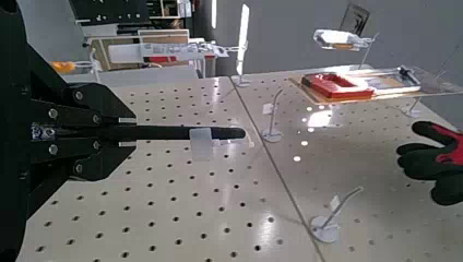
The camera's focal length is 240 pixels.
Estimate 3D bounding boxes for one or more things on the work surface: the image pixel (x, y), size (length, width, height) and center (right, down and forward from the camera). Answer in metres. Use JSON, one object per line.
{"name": "white hook stand", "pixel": [321, 228], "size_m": [0.060, 0.034, 0.094], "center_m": [0.130, 0.084, 0.268]}
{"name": "white hook stand", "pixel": [272, 134], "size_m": [0.032, 0.028, 0.068], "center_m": [0.074, -0.016, 0.393]}

